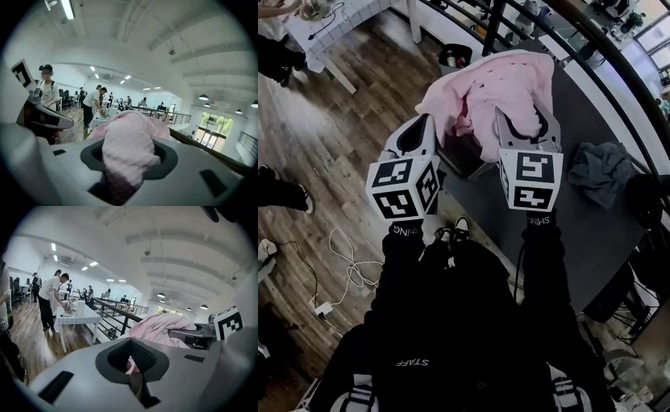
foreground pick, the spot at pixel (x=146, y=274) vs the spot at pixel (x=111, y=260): spot at pixel (x=111, y=260)
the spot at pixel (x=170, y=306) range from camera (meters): 5.93
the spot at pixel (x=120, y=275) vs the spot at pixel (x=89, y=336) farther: spot at pixel (x=120, y=275)
